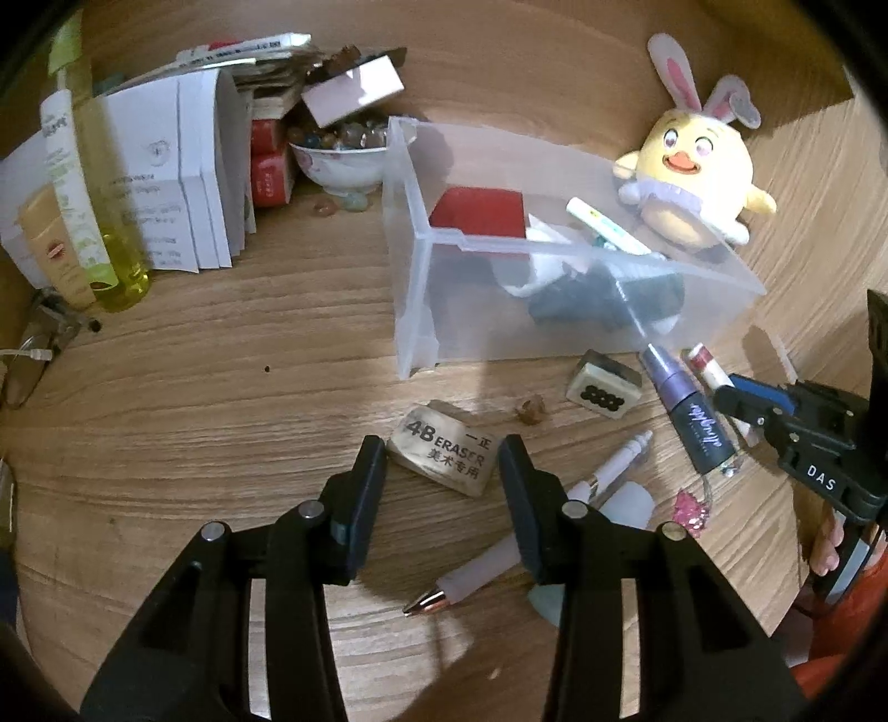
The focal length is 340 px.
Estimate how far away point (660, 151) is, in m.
0.281
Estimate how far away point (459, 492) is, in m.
0.131
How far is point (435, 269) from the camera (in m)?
0.111
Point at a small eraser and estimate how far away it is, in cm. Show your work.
Location: (454, 455)
Edges: (396, 428), (491, 470)
Size in the image = √((491 - 396)² + (470 - 428)²) = 104 px
Real size ≈ 4.0 cm
Depth = focal length × real size / size in the image = 340 × 4.0 / 104 = 13.1 cm
